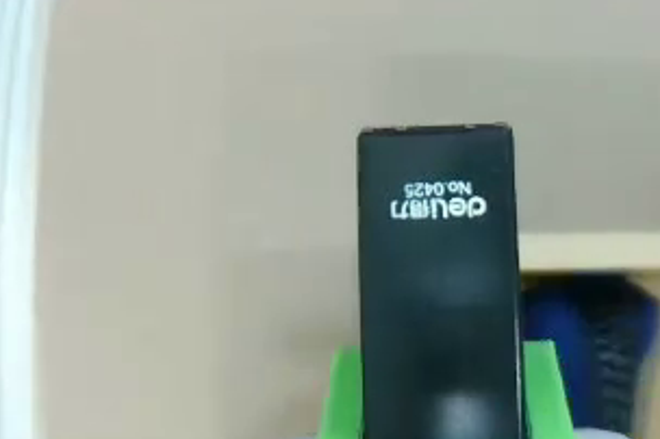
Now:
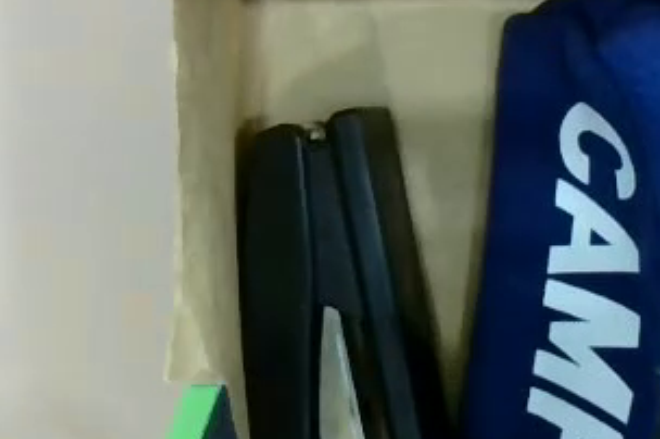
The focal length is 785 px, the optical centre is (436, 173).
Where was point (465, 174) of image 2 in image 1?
hidden
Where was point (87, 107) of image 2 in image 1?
[271, 338]
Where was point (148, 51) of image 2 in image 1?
[314, 306]
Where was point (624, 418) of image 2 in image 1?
out of view
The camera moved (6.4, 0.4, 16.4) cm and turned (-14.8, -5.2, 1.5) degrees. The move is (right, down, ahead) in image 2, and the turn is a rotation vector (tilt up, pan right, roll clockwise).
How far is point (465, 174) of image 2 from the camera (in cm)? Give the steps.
Same point in image 1: hidden, so can't triangulate
Depth ≈ 23.8 cm
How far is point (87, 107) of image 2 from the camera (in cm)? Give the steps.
Same point in image 1: (271, 338)
Lens distortion: too large to triangulate
Depth ≈ 23.1 cm
